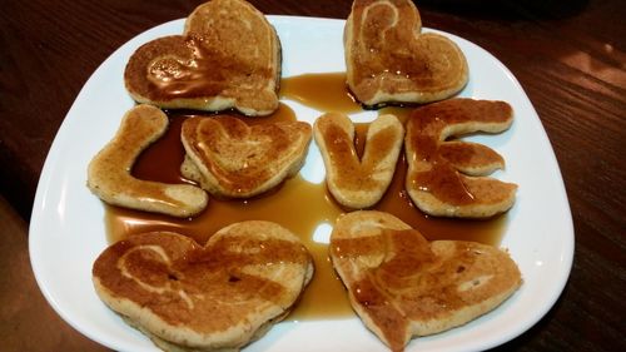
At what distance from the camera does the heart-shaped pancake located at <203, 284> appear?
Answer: approximately 16.8 inches
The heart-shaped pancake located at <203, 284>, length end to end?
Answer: approximately 4.1 inches
